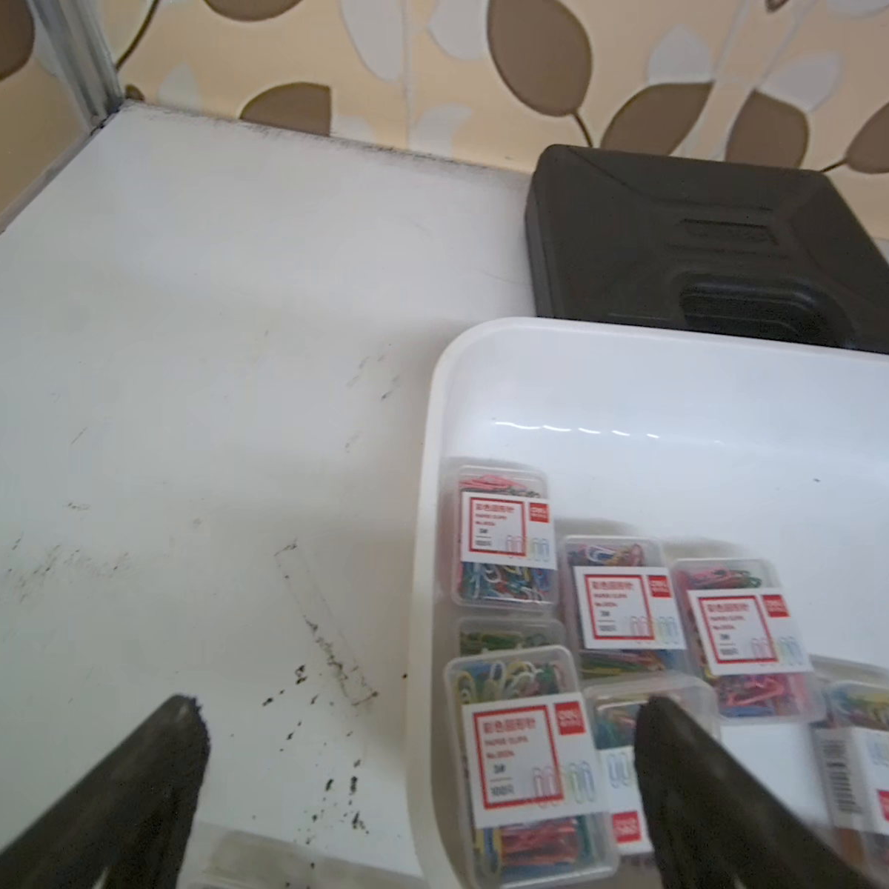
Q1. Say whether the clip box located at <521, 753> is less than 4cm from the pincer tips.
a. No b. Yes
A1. a

